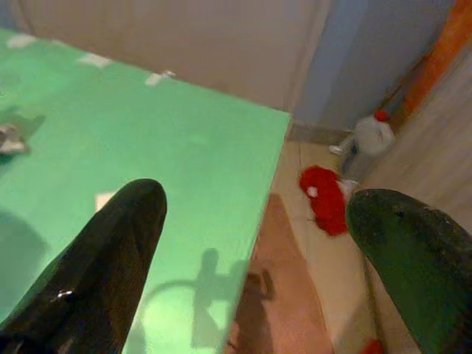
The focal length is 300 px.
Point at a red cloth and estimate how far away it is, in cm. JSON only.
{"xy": [324, 198], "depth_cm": 97.0}
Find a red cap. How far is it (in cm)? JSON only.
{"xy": [380, 115], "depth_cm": 91.9}
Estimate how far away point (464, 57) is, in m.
0.591
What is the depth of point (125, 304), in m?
0.072
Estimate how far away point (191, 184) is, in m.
0.372
